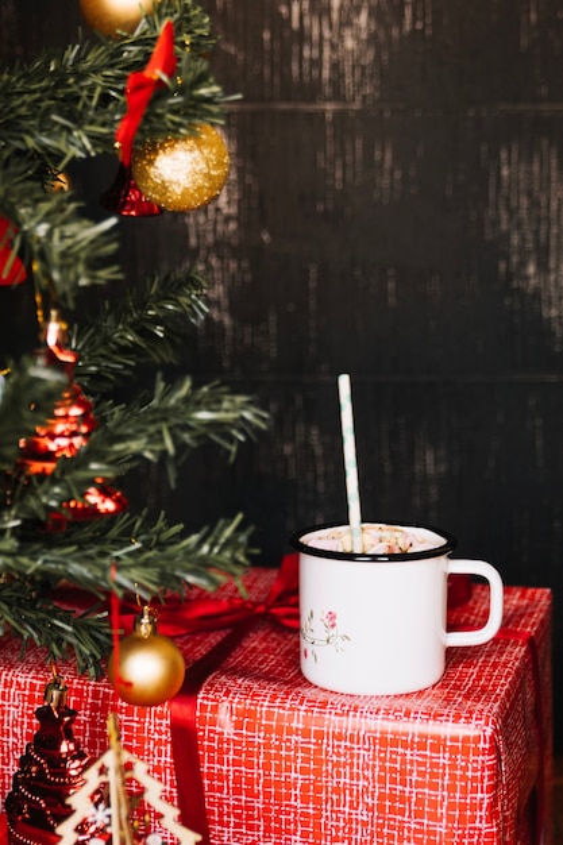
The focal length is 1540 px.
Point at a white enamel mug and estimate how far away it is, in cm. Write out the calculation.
Location: (382, 609)
Edge pixels: (301, 620), (501, 593)
Span in pixels = sqrt((501 - 301)^2 + (620 - 593)^2) = 202 px
True span: about 11.6 cm
Distance from the camera = focal length * true span / span in pixels = 1540 * 11.6 / 202 = 88.4 cm
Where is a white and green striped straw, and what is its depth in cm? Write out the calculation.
Location: (350, 462)
Edge pixels: (343, 373), (358, 552)
Span in pixels = sqrt((358 - 343)^2 + (552 - 373)^2) = 180 px
True span: about 10.6 cm
Distance from the camera = focal length * true span / span in pixels = 1540 * 10.6 / 180 = 90.7 cm
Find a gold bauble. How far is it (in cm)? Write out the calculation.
Location: (182, 169)
Edge pixels: (137, 182), (227, 155)
Span in pixels = sqrt((227 - 137)^2 + (182 - 155)^2) = 94 px
True span: about 5.1 cm
Distance from the camera = focal length * true span / span in pixels = 1540 * 5.1 / 94 = 83.6 cm
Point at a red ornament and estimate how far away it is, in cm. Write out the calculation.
Location: (66, 436)
Edge pixels: (53, 312), (80, 517)
Span in pixels = sqrt((80 - 53)^2 + (517 - 312)^2) = 207 px
True span: about 10.5 cm
Distance from the camera = focal length * true span / span in pixels = 1540 * 10.5 / 207 = 78.1 cm
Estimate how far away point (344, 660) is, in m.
0.886
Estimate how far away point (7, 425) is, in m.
0.744
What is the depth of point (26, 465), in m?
0.779
